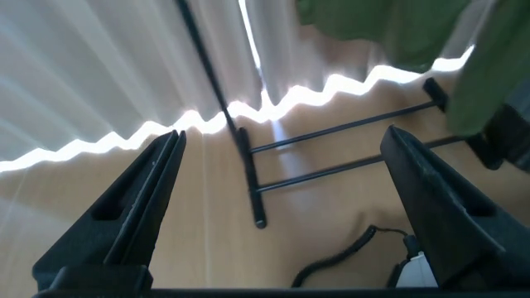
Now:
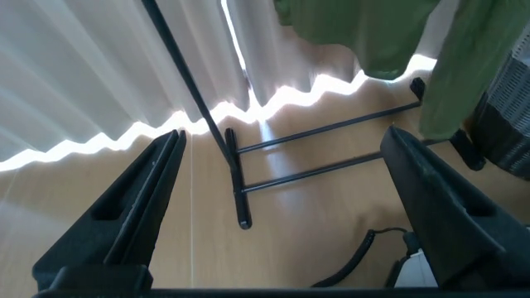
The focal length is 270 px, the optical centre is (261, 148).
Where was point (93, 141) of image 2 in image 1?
[104, 141]
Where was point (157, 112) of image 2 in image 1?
[169, 111]
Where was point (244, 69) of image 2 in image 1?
[259, 67]
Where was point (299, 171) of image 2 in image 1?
[312, 171]
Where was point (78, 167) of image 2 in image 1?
[88, 166]
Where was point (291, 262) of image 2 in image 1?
[308, 262]
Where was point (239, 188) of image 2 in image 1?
[254, 187]
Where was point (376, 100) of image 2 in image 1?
[388, 100]
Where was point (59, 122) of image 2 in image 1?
[70, 120]
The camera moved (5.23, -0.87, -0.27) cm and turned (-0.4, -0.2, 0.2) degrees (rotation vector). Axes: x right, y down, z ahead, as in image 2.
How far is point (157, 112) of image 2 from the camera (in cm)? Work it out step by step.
Same point in image 1: (169, 111)
Lens distortion: small
Corrected for the turn = (169, 111) rotated by (0.4, 0.2, -0.2) degrees = (170, 109)
Parallax in x = 170 − 157 = 13 px
Pixels from centre = 170 − 261 = -91 px
Depth = (focal length × move right − pixels from centre × move ahead) / parallax = (270 × 5.23 − (-91) × (-0.27)) / 13 = (1412.1 − 24.57) / 13 = 1387.53 / 13 = 106.7 cm
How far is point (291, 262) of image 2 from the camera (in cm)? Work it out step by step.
Same point in image 1: (308, 262)
Lens distortion: small
Corrected for the turn = (308, 262) rotated by (0.4, 0.2, -0.2) degrees = (309, 260)
Parallax in x = 309 − 291 = 18 px
Pixels from centre = 309 − 261 = 48 px
Depth = (focal length × move right − pixels from centre × move ahead) / parallax = (270 × 5.23 − 48 × (-0.27)) / 18 = (1412.1 − (-12.96)) / 18 = 1425.06 / 18 = 79.2 cm
